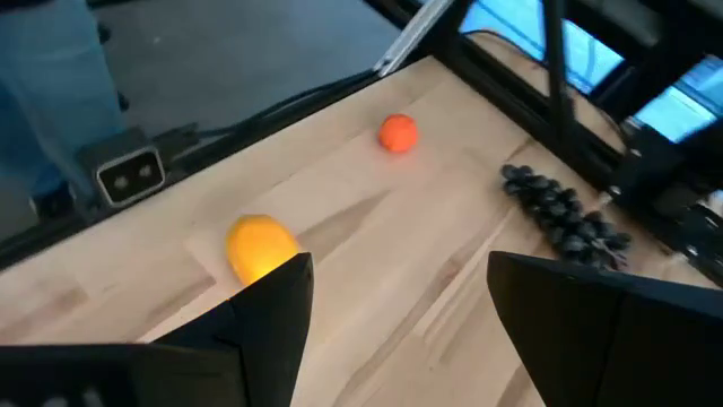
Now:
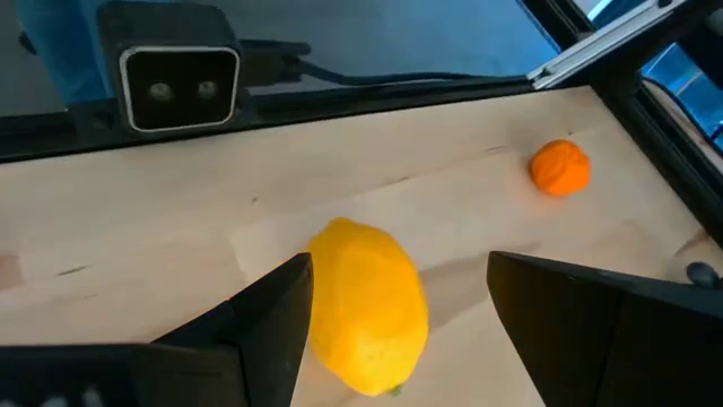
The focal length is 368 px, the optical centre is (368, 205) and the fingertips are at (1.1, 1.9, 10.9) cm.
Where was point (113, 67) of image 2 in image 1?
[93, 180]
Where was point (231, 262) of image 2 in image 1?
[189, 260]
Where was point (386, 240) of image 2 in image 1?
[268, 220]
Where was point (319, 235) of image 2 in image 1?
[229, 229]
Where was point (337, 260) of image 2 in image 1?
[239, 239]
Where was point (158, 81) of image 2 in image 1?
[118, 177]
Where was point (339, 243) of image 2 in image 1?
[237, 230]
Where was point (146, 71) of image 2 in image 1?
[110, 175]
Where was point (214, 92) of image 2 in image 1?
[149, 171]
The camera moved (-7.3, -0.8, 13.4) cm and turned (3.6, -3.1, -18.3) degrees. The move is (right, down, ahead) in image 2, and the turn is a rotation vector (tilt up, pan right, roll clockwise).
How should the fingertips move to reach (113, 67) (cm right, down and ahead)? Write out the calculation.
In image 1: (93, 180)
Lens distortion: small
Corrected for the turn = (93, 180) rotated by (-3.6, 3.1, 18.3) degrees = (142, 125)
Parallax in y = 125 - 67 = 58 px
Pixels from centre = 125 - 205 = -80 px
Depth = (focal length * move down - pixels from centre * move ahead) / parallax = (368 * (-0.8) - (-80) * 13.4) / 58 = (-294.4 - (-1072)) / 58 = 777.6 / 58 = 13.4 cm
Right of the camera = (x - centre x) * depth / focal length = (113 - 368) * 13.4 / 368 = -9.3 cm
Down from the camera = (y - centre y) * depth / focal length = (67 - 205) * 13.4 / 368 = -5.0 cm
Offset = (right, down, depth) - fingertips = (-9.3, -5.0, 13.4) - (1.1, 1.9, 10.9) = (-10.4, -6.9, 2.5) cm
Is that point where the fingertips would close? no
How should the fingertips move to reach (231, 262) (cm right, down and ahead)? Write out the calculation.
In image 1: (189, 260)
Lens distortion: small
Corrected for the turn = (189, 260) rotated by (-3.6, 3.1, 18.3) degrees = (200, 227)
Parallax in y = 227 - 262 = -35 px
Pixels from centre = 227 - 205 = 22 px
Depth = (focal length * move down - pixels from centre * move ahead) / parallax = (368 * (-0.8) - 22 * 13.4) / (-35) = (-294.4 - 294.8) / (-35) = -589.2 / (-35) = 16.8 cm
Right of the camera = (x - centre x) * depth / focal length = (231 - 368) * 16.8 / 368 = -6.3 cm
Down from the camera = (y - centre y) * depth / focal length = (262 - 205) * 16.8 / 368 = 2.6 cm
Offset = (right, down, depth) - fingertips = (-6.3, 2.6, 16.8) - (1.1, 1.9, 10.9) = (-7.4, 0.7, 5.9) cm
Is that point where the fingertips would close? no
